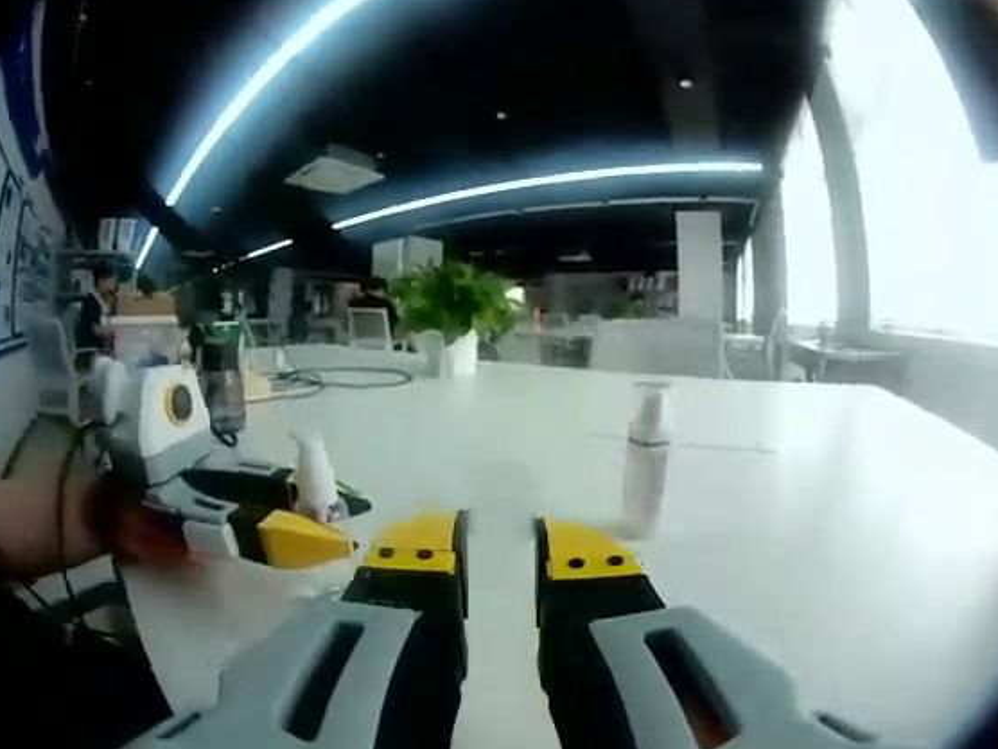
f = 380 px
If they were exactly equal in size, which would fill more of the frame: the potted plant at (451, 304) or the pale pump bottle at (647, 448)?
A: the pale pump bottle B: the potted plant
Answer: A
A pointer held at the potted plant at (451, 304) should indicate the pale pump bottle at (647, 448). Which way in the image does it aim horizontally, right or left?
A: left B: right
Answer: B
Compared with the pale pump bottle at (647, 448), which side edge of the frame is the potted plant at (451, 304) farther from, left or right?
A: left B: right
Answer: B
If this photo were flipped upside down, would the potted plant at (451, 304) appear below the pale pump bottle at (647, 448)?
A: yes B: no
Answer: A
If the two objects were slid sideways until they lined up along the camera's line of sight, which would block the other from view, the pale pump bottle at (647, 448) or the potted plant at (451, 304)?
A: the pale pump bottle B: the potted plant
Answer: A
